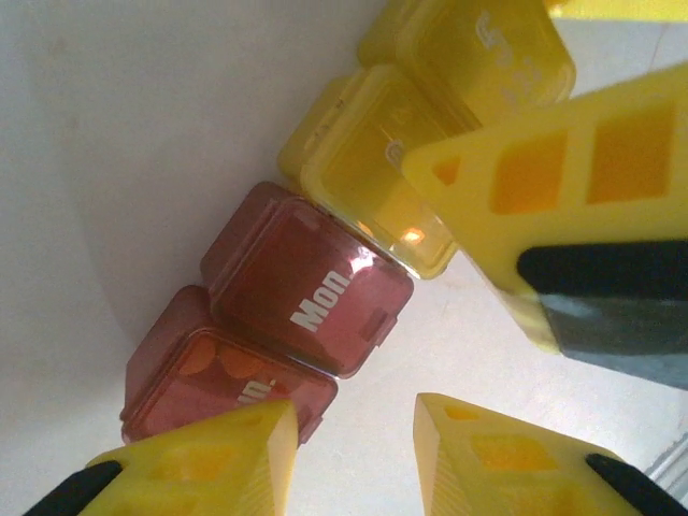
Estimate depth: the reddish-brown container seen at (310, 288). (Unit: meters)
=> From where the picture was taken, the reddish-brown container seen at (310, 288) is about 0.09 m away.
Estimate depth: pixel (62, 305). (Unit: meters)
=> From where the picture was taken, pixel (62, 305) is about 0.09 m away.
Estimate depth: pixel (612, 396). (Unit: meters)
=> From where the picture was taken, pixel (612, 396) is about 0.21 m away.
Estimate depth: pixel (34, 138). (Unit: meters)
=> From where the picture was taken, pixel (34, 138) is about 0.07 m away.
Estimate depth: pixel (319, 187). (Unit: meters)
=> From where the picture was taken, pixel (319, 187) is about 0.08 m away.
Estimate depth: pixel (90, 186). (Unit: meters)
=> From where the picture was taken, pixel (90, 186) is about 0.08 m away.
